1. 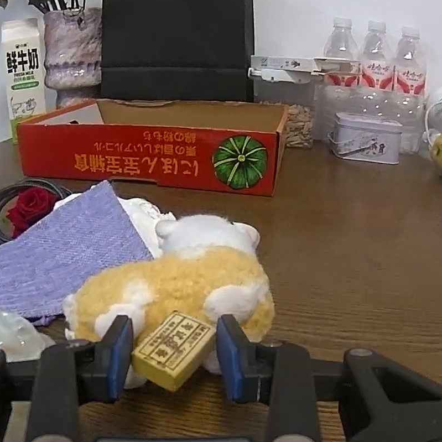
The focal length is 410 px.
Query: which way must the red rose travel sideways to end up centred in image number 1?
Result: right
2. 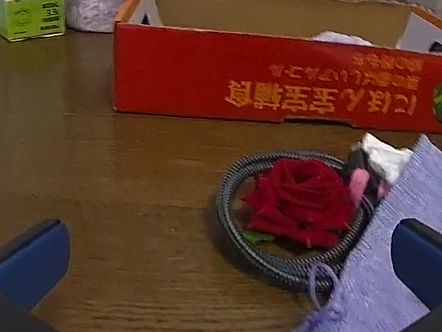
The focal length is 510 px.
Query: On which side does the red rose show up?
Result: right
